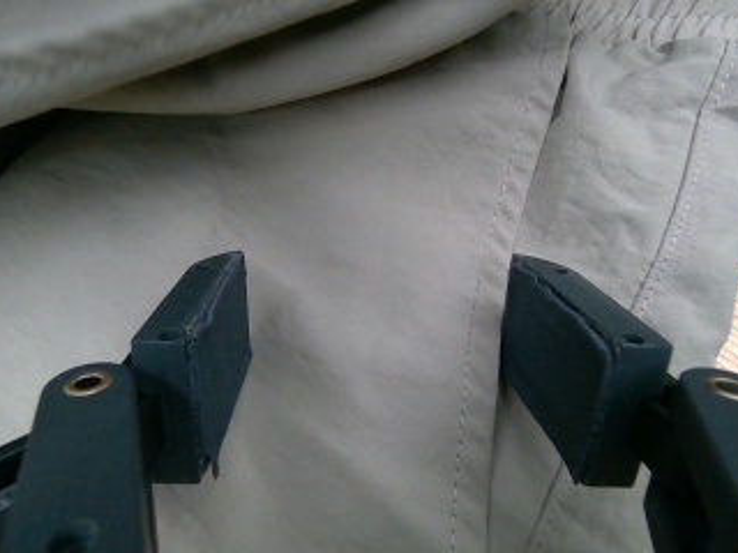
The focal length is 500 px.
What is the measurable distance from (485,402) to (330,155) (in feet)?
0.218

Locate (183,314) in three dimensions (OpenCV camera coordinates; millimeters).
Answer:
(-26, 5, 70)

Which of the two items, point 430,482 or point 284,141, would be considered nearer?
point 430,482

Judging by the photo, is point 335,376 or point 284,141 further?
point 284,141

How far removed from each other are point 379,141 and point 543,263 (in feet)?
0.167

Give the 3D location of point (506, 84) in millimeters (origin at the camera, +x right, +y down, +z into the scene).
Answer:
(35, -50, 131)

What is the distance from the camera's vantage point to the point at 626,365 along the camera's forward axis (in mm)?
65

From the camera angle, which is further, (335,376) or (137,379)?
(335,376)

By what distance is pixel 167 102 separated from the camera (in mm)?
123

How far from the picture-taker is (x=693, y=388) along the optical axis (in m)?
0.063

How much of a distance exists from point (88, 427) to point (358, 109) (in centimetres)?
10.1

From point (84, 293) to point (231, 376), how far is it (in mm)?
43

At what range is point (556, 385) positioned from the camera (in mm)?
77

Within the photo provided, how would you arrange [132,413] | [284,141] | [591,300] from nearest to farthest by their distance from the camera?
[132,413]
[591,300]
[284,141]

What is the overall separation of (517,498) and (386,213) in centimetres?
6.0

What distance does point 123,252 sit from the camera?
0.345 ft

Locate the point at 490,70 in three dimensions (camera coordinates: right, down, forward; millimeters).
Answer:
(32, -55, 134)

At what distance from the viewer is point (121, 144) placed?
126 mm

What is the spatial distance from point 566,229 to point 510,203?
0.041ft

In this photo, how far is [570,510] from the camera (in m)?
0.082

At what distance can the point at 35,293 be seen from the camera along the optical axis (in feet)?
0.327

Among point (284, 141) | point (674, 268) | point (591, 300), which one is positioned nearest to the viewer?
point (591, 300)

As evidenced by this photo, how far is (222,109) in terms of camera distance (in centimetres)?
12.5
